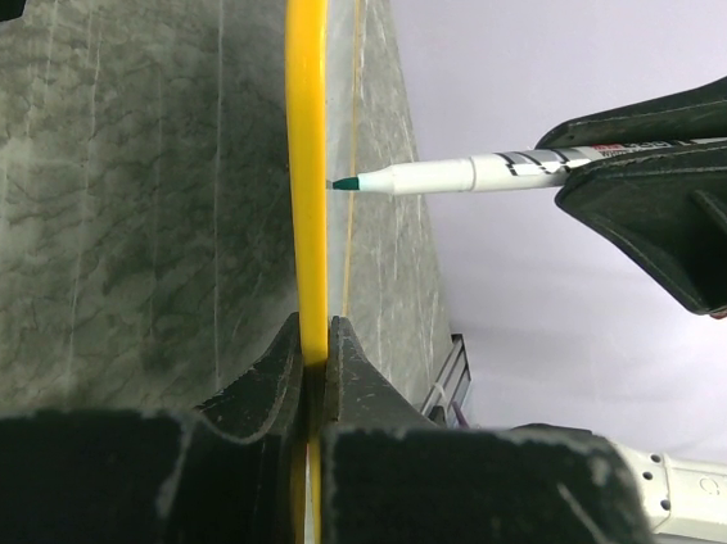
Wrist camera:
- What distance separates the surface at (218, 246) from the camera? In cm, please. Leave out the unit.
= 24.8
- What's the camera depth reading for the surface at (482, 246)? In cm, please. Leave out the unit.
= 70.1
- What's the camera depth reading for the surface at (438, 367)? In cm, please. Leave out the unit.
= 60.9
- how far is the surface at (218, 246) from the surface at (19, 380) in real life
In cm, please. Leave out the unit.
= 11.4
